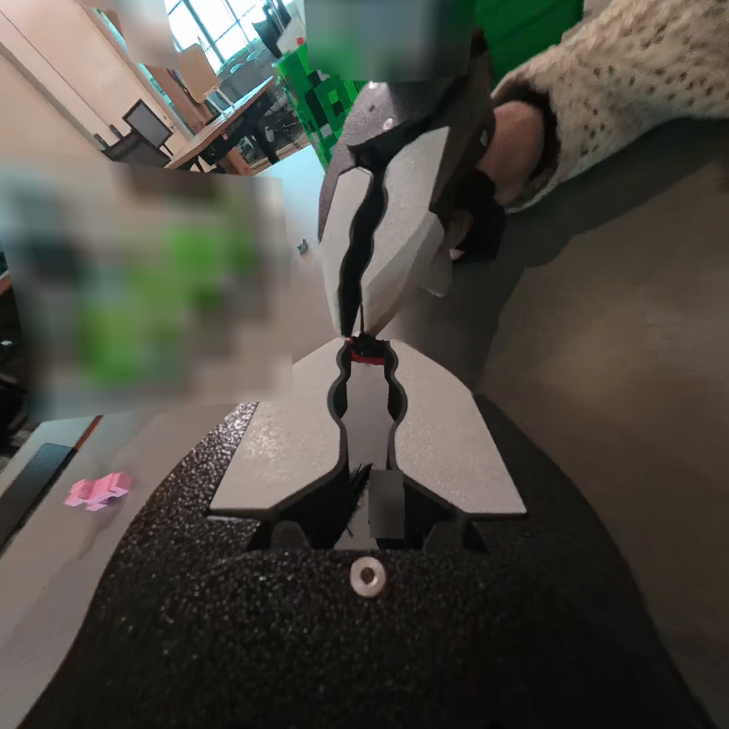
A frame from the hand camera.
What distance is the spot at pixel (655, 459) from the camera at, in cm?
12
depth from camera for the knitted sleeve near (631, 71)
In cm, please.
17
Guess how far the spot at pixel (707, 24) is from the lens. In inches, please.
6
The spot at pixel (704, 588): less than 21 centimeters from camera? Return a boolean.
True
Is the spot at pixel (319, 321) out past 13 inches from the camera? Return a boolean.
False
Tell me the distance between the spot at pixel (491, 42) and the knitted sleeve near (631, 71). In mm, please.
230
